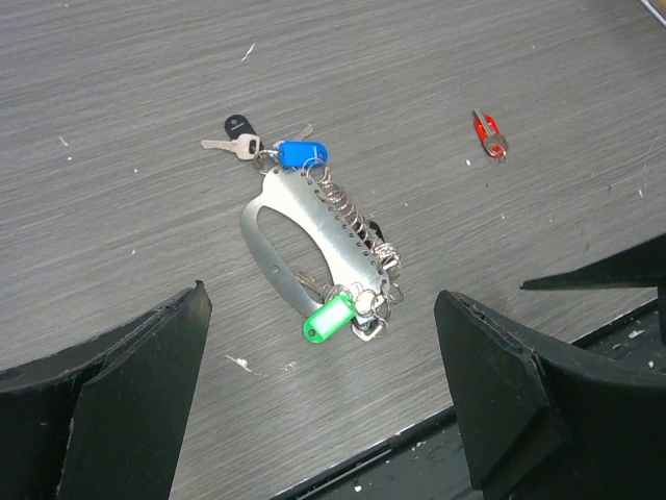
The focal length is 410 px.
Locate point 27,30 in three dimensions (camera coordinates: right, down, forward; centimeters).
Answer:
(-28.2, -20.4, 37.3)

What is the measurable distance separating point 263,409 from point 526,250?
272 mm

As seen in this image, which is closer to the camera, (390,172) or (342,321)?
(342,321)

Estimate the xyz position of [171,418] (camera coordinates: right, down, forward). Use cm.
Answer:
(-4.5, 4.6, 11.3)

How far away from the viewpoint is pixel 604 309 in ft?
1.225

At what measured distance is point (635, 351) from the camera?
36.6cm

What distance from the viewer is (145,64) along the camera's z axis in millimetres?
379

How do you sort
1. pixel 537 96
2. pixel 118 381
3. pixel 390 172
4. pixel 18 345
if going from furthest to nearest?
pixel 537 96
pixel 390 172
pixel 18 345
pixel 118 381

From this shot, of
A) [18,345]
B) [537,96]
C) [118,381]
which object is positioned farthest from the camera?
[537,96]

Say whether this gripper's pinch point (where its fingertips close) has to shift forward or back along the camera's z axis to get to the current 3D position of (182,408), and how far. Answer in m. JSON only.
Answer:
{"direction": "back", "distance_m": 0.027}

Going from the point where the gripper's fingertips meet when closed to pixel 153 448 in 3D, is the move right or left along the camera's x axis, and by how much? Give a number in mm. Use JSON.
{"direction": "left", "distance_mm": 42}

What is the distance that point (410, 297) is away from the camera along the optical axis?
1.156 ft

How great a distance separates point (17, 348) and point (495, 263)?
397 mm

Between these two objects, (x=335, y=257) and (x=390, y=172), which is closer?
(x=335, y=257)

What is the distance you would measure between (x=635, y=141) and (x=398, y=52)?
270mm

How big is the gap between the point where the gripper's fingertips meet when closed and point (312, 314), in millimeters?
187

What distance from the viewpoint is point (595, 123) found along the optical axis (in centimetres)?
43.0

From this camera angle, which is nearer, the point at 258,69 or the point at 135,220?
the point at 135,220

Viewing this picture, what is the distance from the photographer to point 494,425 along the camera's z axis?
3.97 inches

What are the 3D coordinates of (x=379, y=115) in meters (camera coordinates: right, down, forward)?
(0.044, -0.134, 0.398)

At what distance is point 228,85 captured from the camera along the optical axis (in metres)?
0.385

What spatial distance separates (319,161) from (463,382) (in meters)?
0.279

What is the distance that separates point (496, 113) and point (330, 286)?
253mm

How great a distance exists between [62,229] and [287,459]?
0.256 metres

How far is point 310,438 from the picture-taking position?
31.3 centimetres

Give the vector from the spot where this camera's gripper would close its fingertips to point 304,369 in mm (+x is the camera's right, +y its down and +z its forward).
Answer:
(-20, 75, 176)

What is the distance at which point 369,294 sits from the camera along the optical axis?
34.3 cm
